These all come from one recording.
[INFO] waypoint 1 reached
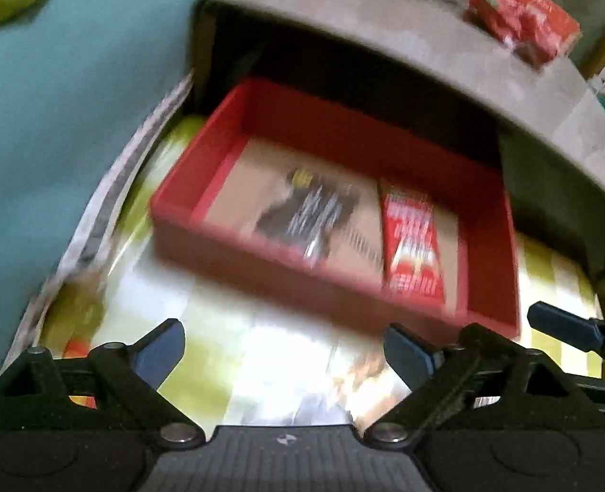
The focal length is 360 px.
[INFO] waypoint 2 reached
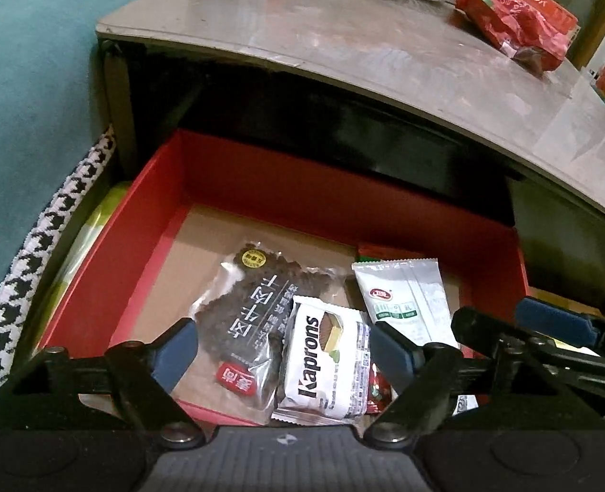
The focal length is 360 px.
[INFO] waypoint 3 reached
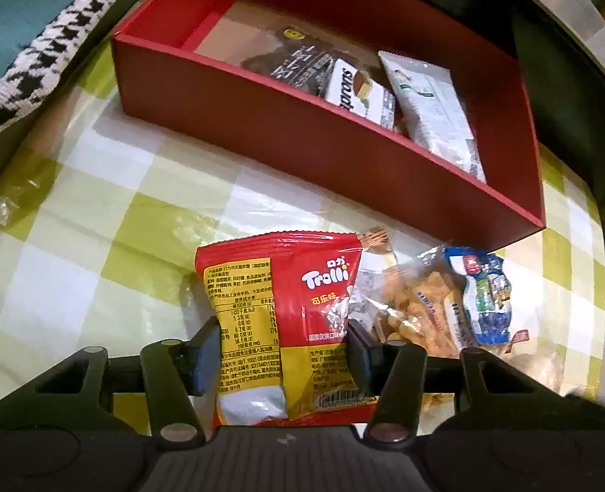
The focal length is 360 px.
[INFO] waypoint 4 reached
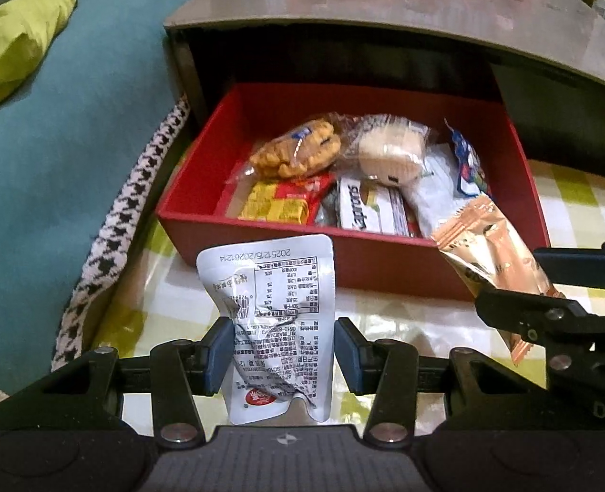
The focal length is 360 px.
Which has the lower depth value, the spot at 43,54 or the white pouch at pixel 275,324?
The white pouch at pixel 275,324.

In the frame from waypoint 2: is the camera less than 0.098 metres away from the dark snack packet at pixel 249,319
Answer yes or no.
No.

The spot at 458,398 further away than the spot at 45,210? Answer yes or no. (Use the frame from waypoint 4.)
No.

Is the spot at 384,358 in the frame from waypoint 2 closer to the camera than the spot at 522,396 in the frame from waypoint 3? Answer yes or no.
No.

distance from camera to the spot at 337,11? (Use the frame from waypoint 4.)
0.264 metres.

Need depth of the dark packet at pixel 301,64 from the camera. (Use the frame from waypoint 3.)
0.246 metres.

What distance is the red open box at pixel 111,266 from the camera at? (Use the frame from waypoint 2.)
0.200 metres.

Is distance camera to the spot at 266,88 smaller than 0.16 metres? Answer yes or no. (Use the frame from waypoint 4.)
No.

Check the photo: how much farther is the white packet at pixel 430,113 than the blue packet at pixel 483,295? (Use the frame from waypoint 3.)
0.036 metres.

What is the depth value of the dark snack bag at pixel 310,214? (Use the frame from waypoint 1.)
0.316 metres.

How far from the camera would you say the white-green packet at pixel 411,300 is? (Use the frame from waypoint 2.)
0.252 metres.

